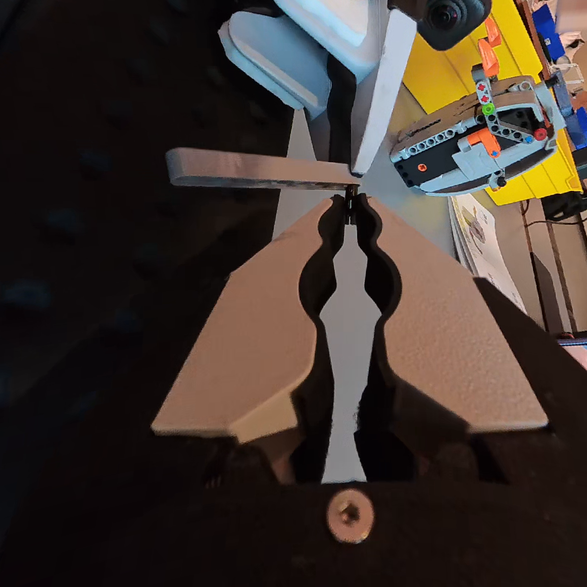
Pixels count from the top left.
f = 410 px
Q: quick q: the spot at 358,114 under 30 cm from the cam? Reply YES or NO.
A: YES
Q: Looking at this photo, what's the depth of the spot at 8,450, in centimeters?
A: About 10.3 cm
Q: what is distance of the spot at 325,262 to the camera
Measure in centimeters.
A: About 10.3 cm
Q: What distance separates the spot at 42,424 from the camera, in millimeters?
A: About 108 mm
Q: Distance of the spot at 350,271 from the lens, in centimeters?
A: About 23.9 cm
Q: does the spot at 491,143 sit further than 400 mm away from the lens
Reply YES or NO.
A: NO
